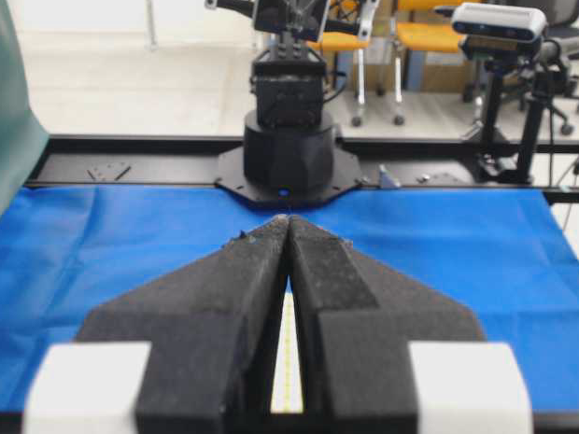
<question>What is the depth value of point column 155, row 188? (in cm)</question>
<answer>80 centimeters.</answer>
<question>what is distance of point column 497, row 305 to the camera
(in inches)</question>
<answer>4 inches.</answer>
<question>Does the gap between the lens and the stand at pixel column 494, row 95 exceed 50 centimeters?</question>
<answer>Yes.</answer>
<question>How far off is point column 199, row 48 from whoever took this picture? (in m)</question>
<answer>4.05 meters.</answer>
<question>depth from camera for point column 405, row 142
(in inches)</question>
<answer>36 inches.</answer>
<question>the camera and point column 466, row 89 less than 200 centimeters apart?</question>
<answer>No.</answer>
